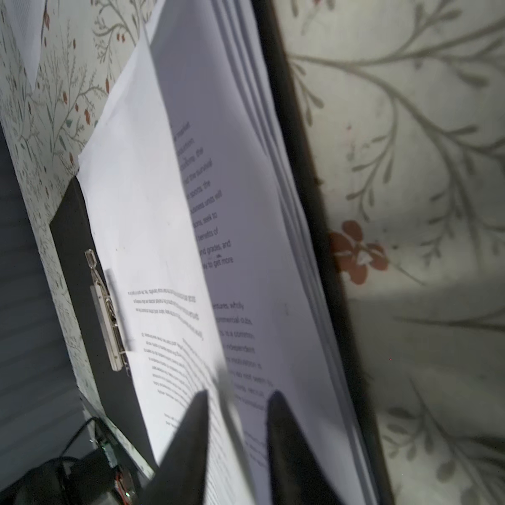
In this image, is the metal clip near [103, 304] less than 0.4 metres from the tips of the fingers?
Yep.
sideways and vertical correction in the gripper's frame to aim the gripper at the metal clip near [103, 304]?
0.113 metres left; 0.062 metres down.
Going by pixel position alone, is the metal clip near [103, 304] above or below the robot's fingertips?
Above.
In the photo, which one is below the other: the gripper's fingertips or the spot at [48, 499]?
The spot at [48, 499].
